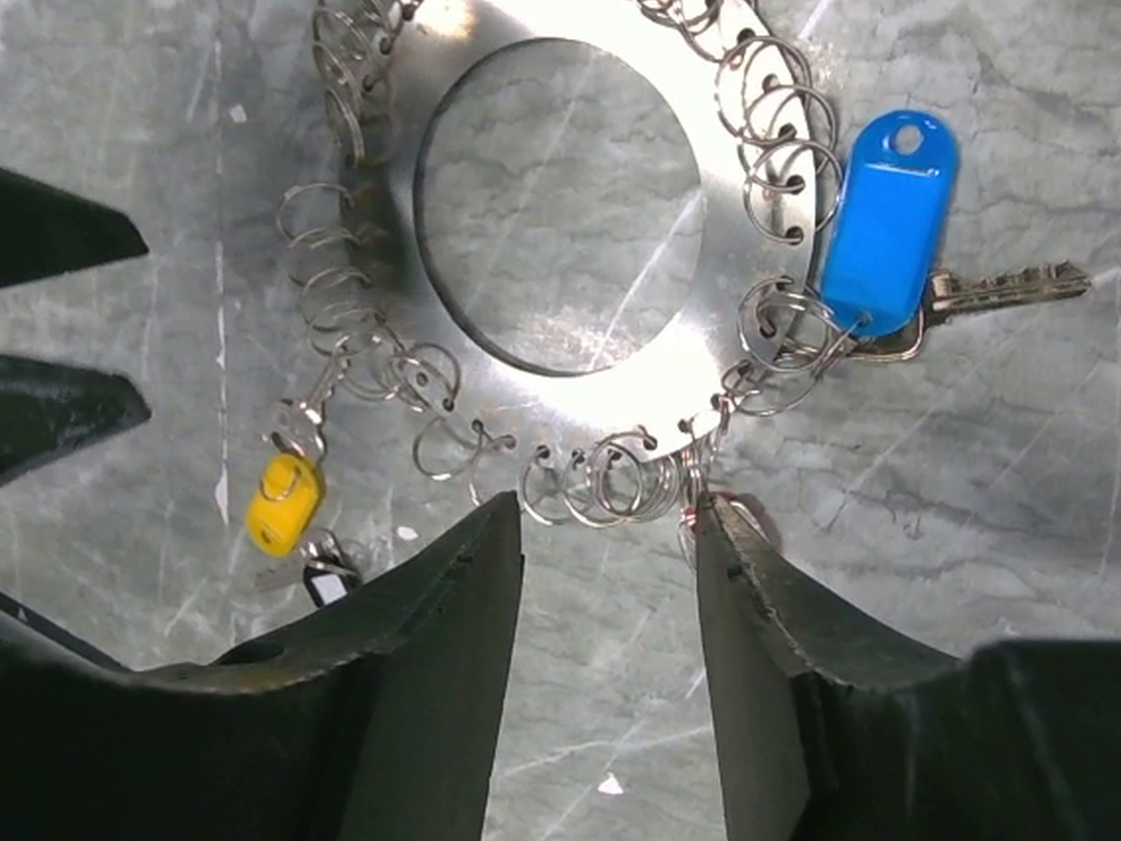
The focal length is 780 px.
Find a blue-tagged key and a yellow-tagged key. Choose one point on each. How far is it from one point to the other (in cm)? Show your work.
Blue-tagged key: pixel (900, 172), depth ≈ 16.6 cm
Yellow-tagged key: pixel (291, 486), depth ≈ 26.5 cm
Gap across the image ≈ 19.1 cm
Depth gap = 26.5 - 16.6 = 9.9 cm
Total distance = √(gap across the image² + depth gap²) = √(19.1² + 9.9²) = 21.5 cm
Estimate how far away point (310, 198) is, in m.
0.237
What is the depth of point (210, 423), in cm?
28.5
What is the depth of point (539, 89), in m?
0.198
